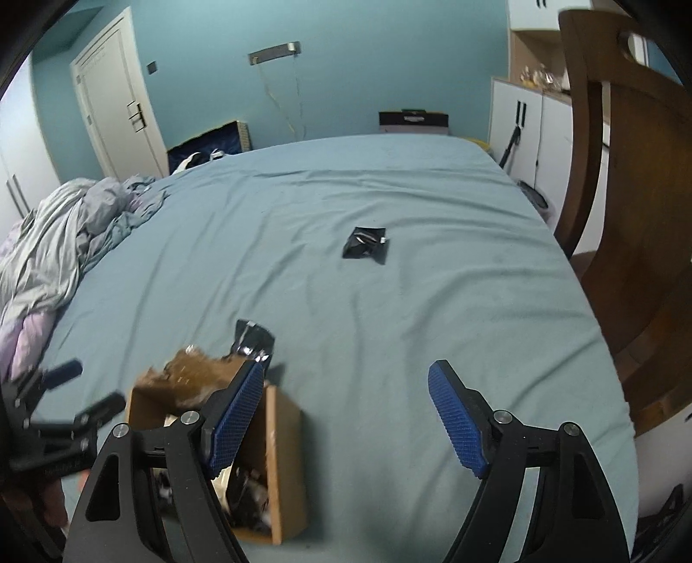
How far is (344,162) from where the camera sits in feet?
2.062

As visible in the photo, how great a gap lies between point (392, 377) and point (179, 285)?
1.243 ft

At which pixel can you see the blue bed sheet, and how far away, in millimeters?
(389, 325), 309 millimeters

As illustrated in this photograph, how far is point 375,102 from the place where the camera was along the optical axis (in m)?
1.345

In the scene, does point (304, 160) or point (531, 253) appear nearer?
point (531, 253)

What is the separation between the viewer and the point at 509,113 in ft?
3.453

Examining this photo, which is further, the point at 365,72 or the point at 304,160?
the point at 365,72

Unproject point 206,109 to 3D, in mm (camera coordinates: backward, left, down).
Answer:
(-1376, 985, -1314)

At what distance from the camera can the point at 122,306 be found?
0.393 m

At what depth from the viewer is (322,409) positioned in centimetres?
25.4

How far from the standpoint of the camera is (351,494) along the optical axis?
0.638ft

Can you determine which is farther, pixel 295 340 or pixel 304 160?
pixel 304 160

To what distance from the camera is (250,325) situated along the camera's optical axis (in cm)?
30.6

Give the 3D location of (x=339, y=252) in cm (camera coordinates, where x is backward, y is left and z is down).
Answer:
(-40.4, 0.8, -6.4)

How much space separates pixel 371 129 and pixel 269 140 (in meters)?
0.706

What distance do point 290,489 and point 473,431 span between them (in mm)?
170

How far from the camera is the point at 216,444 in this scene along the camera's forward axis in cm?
6.2

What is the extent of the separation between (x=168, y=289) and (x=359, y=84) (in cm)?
159.2
